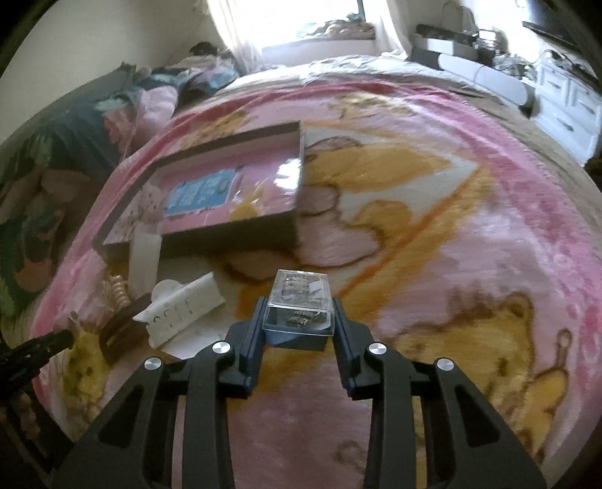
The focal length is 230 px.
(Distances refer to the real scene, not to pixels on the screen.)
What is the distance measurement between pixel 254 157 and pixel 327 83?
45.8cm

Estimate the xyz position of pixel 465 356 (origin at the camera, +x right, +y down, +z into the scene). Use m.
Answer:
(0.112, 0.073, 0.112)

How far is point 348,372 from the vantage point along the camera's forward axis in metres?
0.070

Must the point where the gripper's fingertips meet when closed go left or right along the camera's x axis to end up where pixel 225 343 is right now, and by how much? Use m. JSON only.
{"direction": "left", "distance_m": 0.028}

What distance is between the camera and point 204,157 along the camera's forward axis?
0.367 meters

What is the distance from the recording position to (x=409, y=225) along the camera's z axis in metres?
0.198

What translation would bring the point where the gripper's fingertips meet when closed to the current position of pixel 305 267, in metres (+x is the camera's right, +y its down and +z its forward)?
(0.005, -0.020, 0.065)

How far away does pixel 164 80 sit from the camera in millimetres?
775

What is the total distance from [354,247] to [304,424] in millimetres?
144

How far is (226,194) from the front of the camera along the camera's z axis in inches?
11.07

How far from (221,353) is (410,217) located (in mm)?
201

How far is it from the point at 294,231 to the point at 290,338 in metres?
0.112

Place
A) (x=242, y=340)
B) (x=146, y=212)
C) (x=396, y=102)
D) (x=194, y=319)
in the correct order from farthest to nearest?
(x=396, y=102) → (x=146, y=212) → (x=194, y=319) → (x=242, y=340)

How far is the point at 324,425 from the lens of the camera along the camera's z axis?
0.107 metres

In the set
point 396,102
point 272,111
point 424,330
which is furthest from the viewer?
point 272,111

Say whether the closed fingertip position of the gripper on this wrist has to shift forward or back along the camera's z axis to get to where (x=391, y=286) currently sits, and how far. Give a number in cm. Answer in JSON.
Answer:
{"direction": "forward", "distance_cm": 3.4}

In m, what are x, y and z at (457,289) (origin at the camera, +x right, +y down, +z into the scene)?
(0.123, 0.032, 0.146)

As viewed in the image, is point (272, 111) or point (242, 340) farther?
point (272, 111)

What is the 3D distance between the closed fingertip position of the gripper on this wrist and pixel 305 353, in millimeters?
36

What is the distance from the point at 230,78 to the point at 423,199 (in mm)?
1540

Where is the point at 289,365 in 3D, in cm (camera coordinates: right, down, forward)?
(-0.6, 7.7, 13.8)

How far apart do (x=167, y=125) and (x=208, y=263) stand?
65.0cm

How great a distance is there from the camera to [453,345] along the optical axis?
0.119 m

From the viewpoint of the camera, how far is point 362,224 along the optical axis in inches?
8.34

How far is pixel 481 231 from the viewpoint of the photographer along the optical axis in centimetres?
17.6

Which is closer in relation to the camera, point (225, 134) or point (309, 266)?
point (309, 266)

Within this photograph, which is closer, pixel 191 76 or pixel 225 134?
pixel 225 134
